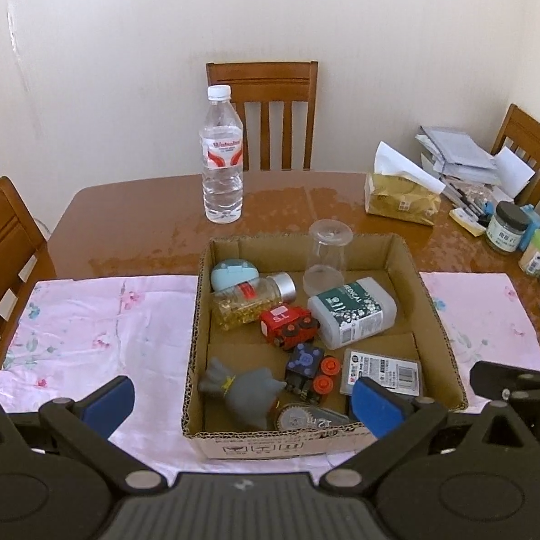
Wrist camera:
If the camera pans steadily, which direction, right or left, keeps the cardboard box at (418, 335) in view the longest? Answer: right
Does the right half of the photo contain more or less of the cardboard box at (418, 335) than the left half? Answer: more
